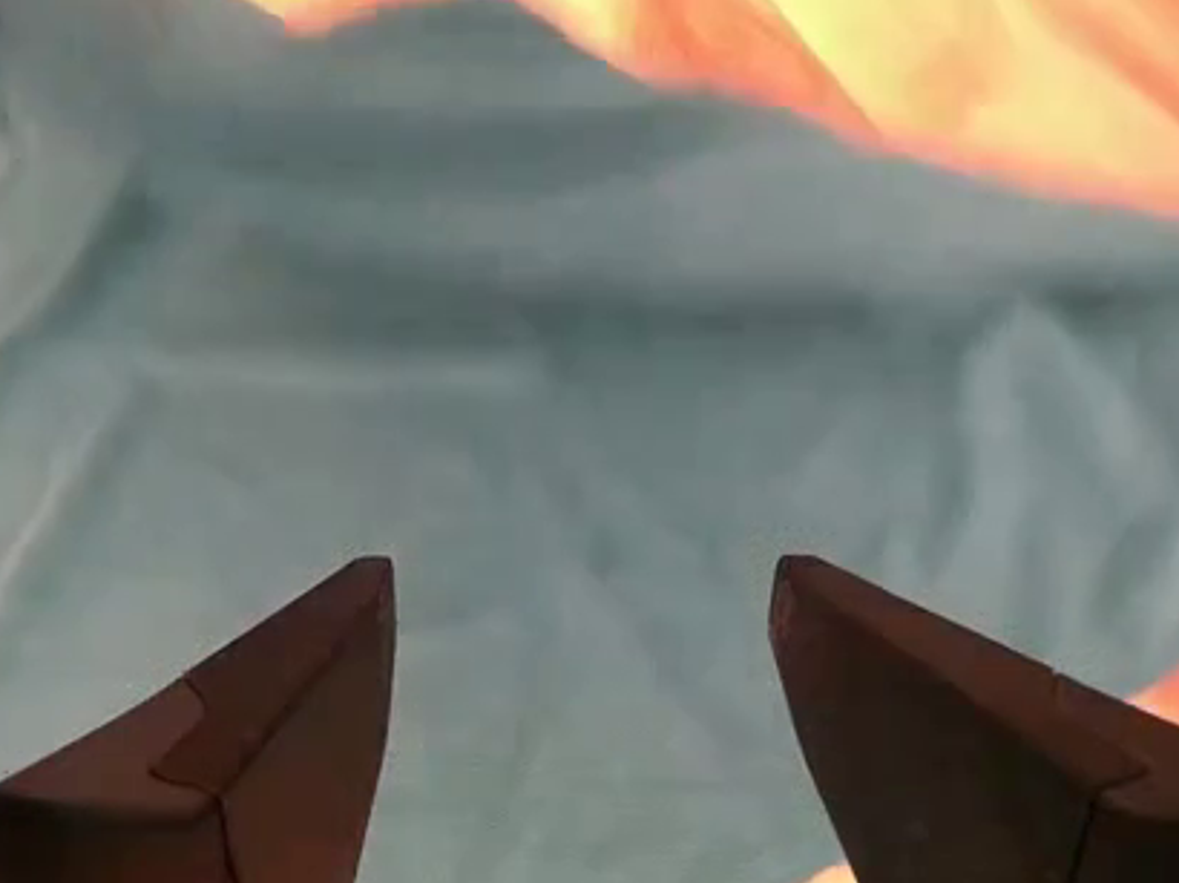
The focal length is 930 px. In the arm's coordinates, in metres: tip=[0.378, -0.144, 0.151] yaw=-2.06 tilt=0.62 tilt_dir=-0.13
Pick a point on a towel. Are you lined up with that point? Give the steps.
Towel: at (544, 415)
Spot straight below the gripper: (684, 628)
Gap right in the picture ≈ -0.039 m
Gap up in the picture ≈ 0.063 m
Picture right, in the arm's axes = (cos(yaw), sin(yaw)) = (cos(-2.06), sin(-2.06)) = (-0.470, -0.883)
Picture up, in the arm's axes = (-sin(yaw), cos(yaw)) = (0.883, -0.470)
Move = gap right * picture right + gap up * picture up = -0.039 * (-0.470, -0.883) + 0.063 * (0.883, -0.470) = (0.074, 0.005) m
Goal = tip + move = (0.378, -0.144) + (0.074, 0.005) = (0.452, -0.139) m
Distance to move = sqrt(0.074^2 + 0.005^2) = 0.074 m
Lined up (within 0.02 m)? 0.074 >= 0.02, so no
